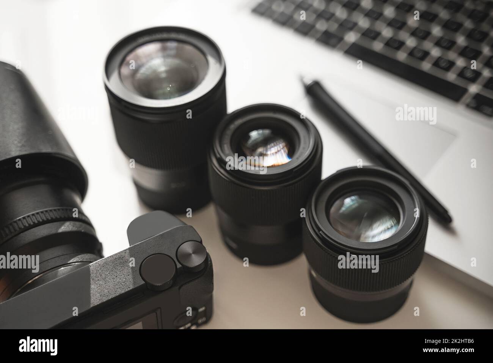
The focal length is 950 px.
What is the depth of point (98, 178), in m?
0.643
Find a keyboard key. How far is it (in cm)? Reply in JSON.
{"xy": [407, 72], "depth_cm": 66.5}
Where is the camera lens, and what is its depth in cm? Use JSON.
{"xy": [166, 111], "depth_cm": 56.1}
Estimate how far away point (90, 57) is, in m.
0.719
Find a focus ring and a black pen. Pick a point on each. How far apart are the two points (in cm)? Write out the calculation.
Focus ring: pixel (364, 275), depth: about 53.4 cm
Black pen: pixel (371, 145), depth: about 61.8 cm
Gap in the image plane: about 7.7 cm
Depth gap = 61.8 - 53.4 = 8.4 cm
Distance = sqrt(gap in the image plane^2 + depth gap^2) = sqrt(7.7^2 + 8.4^2) = 11.4 cm
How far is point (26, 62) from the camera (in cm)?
71.9
